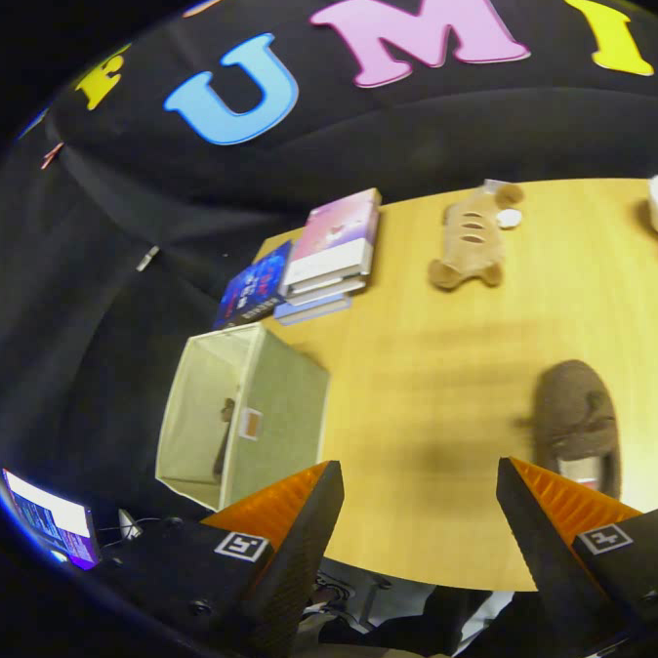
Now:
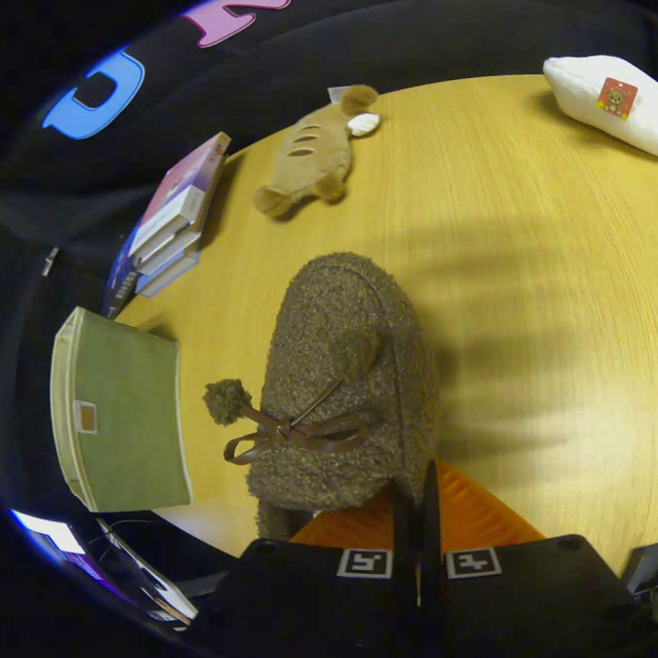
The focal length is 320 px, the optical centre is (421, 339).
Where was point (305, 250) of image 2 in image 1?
[469, 321]
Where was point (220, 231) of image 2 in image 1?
[375, 284]
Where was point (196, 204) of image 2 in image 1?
[367, 257]
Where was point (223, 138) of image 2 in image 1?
[376, 194]
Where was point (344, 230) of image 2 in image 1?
[502, 311]
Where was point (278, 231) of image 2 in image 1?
[441, 299]
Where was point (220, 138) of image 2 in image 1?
[373, 194]
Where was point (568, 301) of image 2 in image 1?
[651, 374]
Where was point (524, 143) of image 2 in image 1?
[628, 258]
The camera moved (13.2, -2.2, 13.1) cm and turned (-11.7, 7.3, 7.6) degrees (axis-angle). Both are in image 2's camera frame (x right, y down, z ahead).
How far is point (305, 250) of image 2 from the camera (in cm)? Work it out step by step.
In image 1: (469, 321)
Lens distortion: too large to triangulate
Estimated depth ≈ 32.5 cm
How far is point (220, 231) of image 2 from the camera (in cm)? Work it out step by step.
In image 1: (375, 284)
Lens distortion: too large to triangulate
Estimated depth ≈ 40.1 cm
